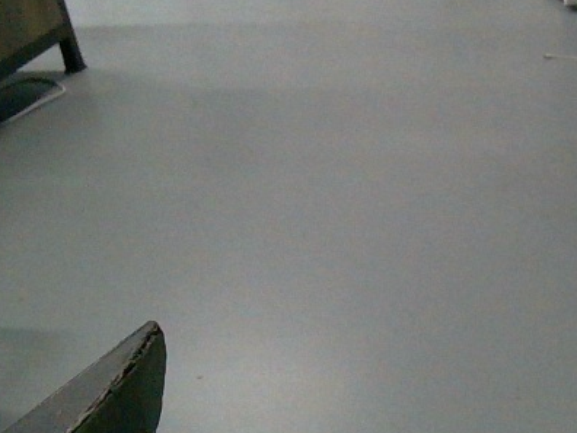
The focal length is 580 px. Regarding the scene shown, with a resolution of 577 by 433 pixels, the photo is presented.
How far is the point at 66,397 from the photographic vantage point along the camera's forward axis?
0.265ft

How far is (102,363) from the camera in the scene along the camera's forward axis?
0.089 m

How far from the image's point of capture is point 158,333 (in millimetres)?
99

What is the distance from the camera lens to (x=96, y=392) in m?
0.081

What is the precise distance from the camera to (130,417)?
87 millimetres
